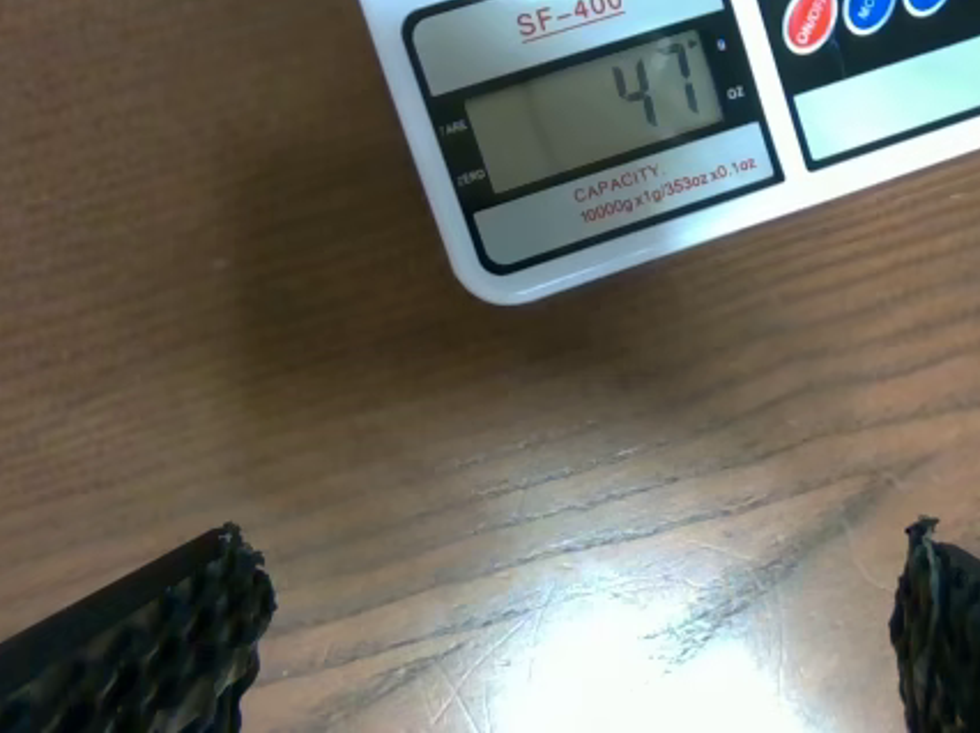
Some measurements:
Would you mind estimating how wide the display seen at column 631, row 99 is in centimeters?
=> 1.9 cm.
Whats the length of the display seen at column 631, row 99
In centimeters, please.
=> 5.1 cm.
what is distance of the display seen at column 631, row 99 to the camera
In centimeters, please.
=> 15.4 cm.
